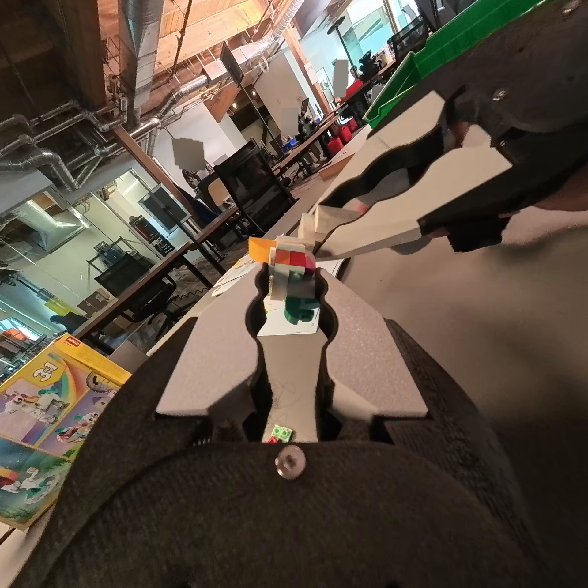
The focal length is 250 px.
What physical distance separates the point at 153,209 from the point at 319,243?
217.0cm

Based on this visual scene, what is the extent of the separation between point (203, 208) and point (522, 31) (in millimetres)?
5272

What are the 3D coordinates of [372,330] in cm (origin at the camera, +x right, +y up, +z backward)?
(2.8, -1.3, -8.9)

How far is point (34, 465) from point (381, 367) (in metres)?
0.438

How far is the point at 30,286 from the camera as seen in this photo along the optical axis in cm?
483.9

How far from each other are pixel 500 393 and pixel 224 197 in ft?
9.393

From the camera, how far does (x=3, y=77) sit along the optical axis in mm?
2928

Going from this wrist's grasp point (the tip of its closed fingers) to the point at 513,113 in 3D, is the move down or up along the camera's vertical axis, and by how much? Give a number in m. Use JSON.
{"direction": "up", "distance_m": 0.063}

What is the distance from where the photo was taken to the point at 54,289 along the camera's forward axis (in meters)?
4.997

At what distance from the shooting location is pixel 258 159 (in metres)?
2.069

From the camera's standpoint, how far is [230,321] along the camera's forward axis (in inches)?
3.66

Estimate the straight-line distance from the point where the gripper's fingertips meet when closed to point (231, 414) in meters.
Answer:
0.100

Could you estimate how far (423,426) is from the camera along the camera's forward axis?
0.061 m

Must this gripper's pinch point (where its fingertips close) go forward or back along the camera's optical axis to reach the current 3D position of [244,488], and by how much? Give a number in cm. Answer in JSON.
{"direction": "back", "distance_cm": 10.6}

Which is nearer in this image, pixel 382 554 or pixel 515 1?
pixel 382 554

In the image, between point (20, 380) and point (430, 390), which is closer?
point (430, 390)

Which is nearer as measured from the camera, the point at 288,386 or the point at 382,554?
the point at 382,554

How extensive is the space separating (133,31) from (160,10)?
376 mm

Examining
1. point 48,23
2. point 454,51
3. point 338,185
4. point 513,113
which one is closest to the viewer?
point 513,113

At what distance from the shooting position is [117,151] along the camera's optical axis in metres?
4.510

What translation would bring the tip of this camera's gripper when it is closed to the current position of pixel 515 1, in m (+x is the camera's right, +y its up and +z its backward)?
(0.335, 0.427, -0.221)

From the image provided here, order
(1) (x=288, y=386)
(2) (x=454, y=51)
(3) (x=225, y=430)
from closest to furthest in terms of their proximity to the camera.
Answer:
(3) (x=225, y=430) < (1) (x=288, y=386) < (2) (x=454, y=51)

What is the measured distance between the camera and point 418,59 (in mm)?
486

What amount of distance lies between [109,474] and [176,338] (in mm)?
40

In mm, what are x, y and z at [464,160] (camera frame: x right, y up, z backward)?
(80, 62, -115)

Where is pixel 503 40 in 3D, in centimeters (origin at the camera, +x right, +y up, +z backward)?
(9.9, 12.0, -11.7)

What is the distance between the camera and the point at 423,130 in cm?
13.2
